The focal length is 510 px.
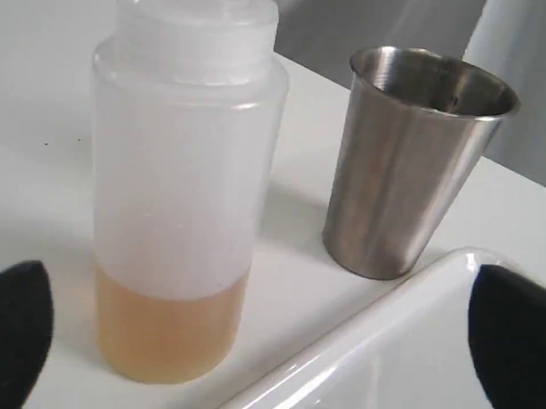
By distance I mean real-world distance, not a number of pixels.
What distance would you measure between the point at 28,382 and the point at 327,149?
1.258ft

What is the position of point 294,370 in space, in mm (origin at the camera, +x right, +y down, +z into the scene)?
(11, 81, 252)

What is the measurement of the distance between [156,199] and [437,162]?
0.524 feet

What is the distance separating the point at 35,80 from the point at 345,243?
0.308 metres

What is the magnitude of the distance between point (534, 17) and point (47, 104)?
0.971 m

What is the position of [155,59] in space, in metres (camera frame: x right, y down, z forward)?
(-0.036, -0.044, 0.154)

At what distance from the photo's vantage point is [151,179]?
0.551 ft

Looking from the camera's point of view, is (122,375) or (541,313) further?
(122,375)

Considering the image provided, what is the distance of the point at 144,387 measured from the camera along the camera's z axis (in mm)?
231

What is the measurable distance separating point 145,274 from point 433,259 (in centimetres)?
23.0

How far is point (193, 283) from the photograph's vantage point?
0.199 meters

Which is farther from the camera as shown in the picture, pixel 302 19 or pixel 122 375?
pixel 302 19

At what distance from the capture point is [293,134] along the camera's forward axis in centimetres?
46.5

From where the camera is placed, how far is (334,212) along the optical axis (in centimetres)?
32.2

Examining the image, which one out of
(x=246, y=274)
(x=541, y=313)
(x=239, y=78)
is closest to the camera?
(x=541, y=313)

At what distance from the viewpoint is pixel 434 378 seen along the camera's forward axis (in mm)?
272

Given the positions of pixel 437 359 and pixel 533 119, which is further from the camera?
pixel 533 119

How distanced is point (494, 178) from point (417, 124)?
0.873ft

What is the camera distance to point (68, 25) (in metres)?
0.553

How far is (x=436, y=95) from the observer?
12.45 inches

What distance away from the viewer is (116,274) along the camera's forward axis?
0.197m

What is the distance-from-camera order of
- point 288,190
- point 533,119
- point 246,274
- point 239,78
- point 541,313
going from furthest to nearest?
1. point 533,119
2. point 288,190
3. point 246,274
4. point 239,78
5. point 541,313

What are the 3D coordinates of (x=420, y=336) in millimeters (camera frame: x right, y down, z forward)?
(83, 75, 294)
